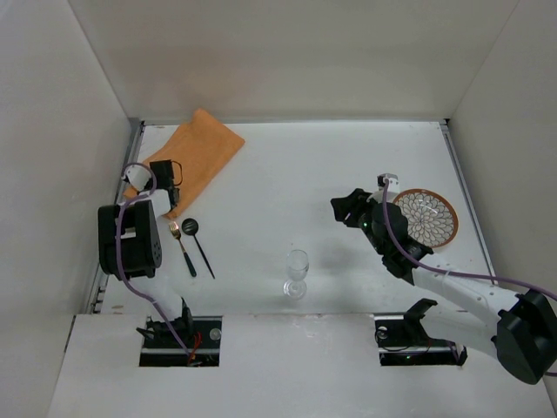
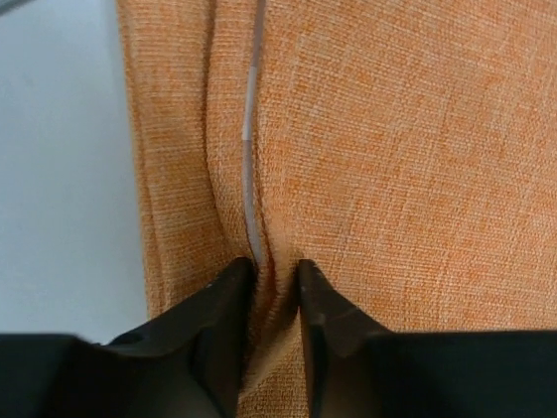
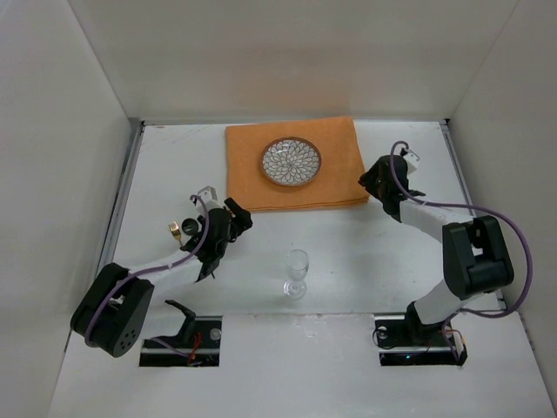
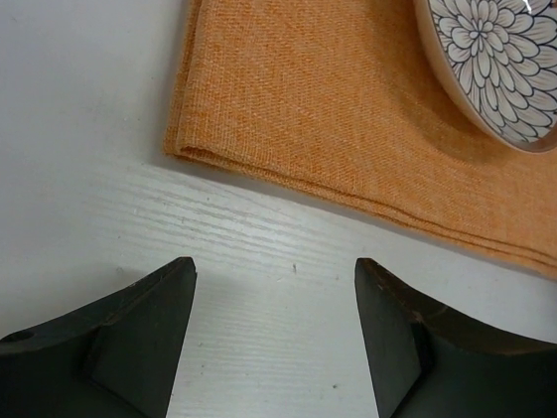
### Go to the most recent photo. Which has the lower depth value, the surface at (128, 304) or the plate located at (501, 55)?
the surface at (128, 304)

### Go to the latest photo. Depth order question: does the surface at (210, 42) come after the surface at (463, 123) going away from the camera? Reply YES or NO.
NO

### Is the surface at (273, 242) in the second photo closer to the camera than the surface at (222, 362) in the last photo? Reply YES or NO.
YES

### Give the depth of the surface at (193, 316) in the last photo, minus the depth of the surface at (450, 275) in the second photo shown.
28 mm

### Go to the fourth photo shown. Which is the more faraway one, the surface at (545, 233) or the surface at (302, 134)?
the surface at (545, 233)

